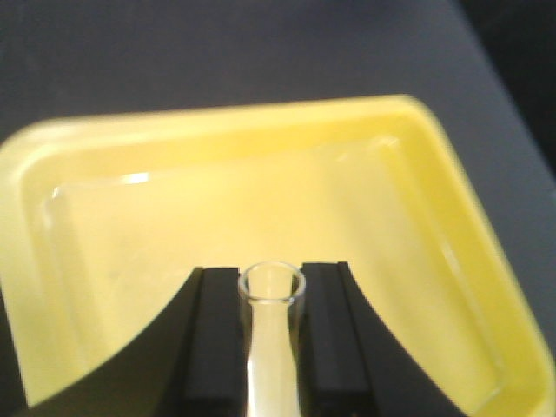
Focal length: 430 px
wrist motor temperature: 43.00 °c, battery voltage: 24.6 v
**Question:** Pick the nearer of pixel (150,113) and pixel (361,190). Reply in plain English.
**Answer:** That's pixel (150,113).

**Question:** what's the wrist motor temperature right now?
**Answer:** 43.00 °c

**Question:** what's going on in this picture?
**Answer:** a black gripper is holding a tube-like object with a round rim above a yellow tray on a dark surface.

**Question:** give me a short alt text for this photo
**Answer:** gripper holding a tube over a yellow tray

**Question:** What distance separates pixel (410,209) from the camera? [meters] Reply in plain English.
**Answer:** Its depth is about 0.372 metres.

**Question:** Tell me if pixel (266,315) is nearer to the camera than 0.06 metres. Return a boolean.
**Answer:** false

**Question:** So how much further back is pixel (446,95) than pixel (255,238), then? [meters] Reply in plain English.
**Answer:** Just about 0.195 metres.

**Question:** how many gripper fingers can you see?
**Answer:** two

